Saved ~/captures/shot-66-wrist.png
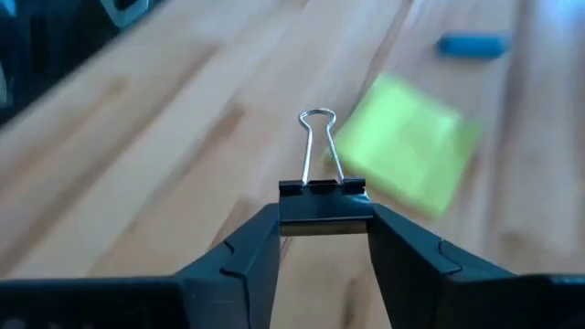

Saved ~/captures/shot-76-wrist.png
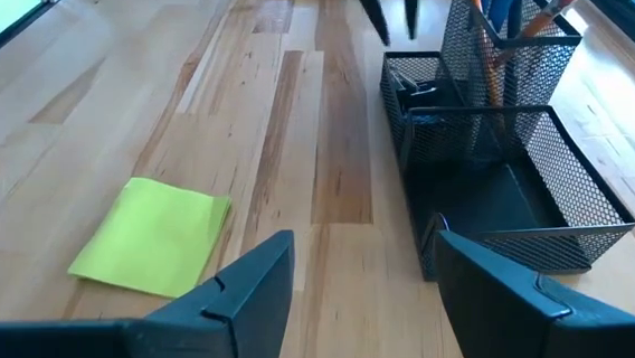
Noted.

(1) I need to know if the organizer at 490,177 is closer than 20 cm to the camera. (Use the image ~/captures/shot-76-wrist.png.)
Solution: no
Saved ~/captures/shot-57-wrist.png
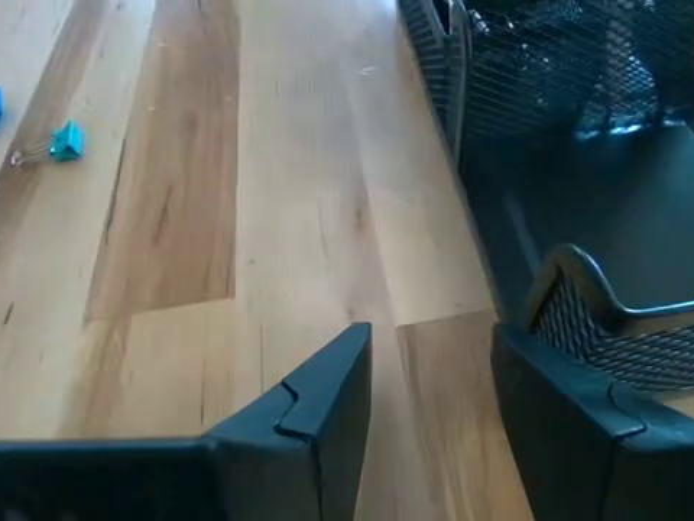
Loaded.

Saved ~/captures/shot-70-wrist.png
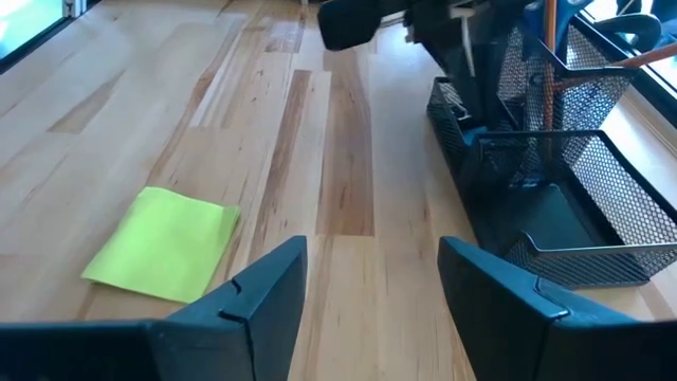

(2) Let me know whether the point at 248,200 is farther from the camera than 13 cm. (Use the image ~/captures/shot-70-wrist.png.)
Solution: yes
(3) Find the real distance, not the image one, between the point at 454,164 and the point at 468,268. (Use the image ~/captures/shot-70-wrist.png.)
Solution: Straight line: 21.9 cm.
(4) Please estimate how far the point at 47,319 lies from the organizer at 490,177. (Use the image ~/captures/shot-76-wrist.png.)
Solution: That's roughly 30.0 cm.
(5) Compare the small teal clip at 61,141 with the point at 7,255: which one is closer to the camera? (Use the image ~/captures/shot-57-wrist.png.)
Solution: The nearer one is the point at 7,255.
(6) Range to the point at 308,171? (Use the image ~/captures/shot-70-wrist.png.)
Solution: Roughly 28.8 cm from the viewpoint.
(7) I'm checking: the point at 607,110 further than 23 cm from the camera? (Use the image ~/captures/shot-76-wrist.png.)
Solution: yes
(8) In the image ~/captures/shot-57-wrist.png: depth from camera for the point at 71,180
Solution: Somewhere near 17.6 cm.
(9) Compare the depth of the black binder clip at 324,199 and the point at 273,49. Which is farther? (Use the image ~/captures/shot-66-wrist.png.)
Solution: Farther: the point at 273,49
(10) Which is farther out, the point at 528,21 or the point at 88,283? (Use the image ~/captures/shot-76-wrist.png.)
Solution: It would be the point at 528,21.
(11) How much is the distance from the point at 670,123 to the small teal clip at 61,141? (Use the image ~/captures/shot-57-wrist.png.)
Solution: It comes to 22.2 cm.
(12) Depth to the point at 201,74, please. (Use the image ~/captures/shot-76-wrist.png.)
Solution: 37.1 cm or so.
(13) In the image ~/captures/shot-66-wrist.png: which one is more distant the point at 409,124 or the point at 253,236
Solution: My answer is the point at 409,124.
